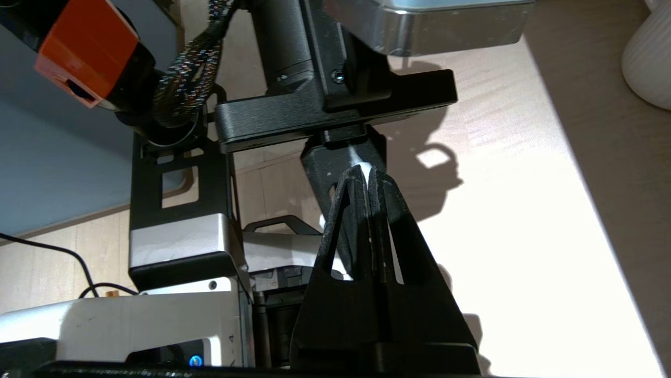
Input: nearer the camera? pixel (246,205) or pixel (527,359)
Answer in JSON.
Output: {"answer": "pixel (527,359)"}
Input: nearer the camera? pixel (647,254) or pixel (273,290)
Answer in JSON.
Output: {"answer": "pixel (647,254)"}
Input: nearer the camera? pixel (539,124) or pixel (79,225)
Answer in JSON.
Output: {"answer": "pixel (539,124)"}
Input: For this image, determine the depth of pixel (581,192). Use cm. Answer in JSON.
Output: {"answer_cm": 28.1}
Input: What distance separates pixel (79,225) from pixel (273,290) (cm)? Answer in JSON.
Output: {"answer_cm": 96.3}
